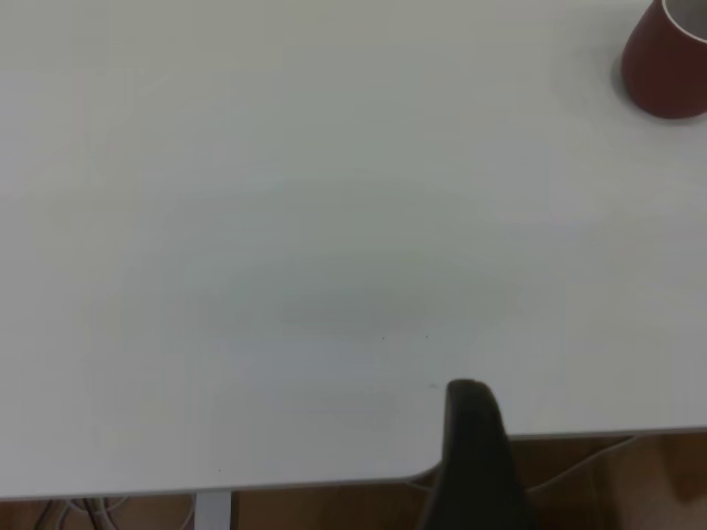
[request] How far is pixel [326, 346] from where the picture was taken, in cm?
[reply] I'd estimate 48.0 cm.
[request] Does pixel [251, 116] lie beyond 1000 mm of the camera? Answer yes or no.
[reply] no
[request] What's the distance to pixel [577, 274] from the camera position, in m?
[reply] I'd estimate 0.506 m.
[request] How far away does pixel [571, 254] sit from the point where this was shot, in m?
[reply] Around 0.512 m.
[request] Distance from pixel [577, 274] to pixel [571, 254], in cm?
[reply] approx 1.7 cm
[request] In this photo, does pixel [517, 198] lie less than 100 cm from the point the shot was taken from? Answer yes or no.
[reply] yes
